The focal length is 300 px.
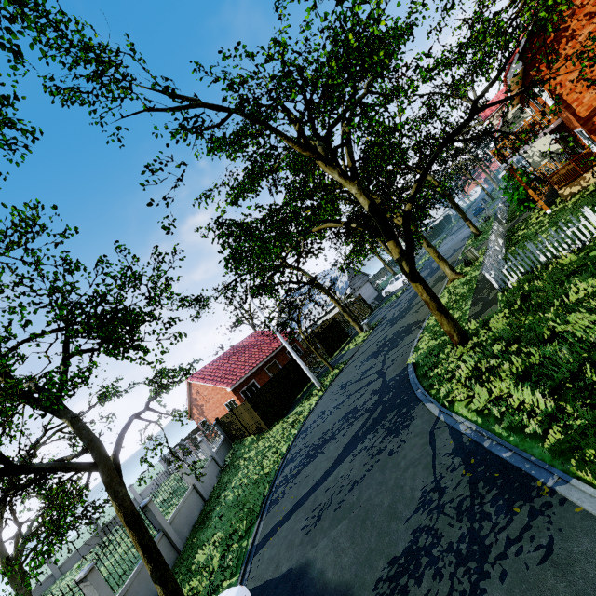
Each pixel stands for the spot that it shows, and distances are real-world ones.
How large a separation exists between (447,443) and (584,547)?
3.25 meters

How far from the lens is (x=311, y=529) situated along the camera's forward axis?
299 inches

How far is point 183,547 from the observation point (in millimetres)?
12625

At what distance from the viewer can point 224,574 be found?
8.48 meters

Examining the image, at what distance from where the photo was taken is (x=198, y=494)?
1603 cm

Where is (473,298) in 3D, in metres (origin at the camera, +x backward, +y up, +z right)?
(-13.73, -0.02, 8.09)

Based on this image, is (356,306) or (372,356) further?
(356,306)

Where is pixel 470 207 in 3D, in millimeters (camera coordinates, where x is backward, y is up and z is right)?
(-78688, 23975, 45614)

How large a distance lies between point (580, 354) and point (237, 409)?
19.3 metres

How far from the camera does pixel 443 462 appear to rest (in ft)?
20.9

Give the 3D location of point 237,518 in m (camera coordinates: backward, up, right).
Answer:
(-11.17, -8.26, -2.25)

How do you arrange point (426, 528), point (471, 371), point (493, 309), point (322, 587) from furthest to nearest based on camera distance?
1. point (493, 309)
2. point (471, 371)
3. point (322, 587)
4. point (426, 528)

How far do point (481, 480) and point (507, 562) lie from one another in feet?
4.77

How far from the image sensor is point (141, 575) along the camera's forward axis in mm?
10438

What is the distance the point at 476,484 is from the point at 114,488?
943 cm

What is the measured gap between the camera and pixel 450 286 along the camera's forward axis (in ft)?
62.8

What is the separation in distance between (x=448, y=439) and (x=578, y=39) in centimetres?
1635

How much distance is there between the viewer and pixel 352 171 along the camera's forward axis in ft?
34.0

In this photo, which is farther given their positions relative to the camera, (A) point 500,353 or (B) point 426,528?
(A) point 500,353

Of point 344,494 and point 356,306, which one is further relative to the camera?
point 356,306

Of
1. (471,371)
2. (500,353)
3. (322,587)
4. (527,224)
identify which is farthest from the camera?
(527,224)

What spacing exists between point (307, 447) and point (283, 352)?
61.3 feet

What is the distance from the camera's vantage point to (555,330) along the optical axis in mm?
7238
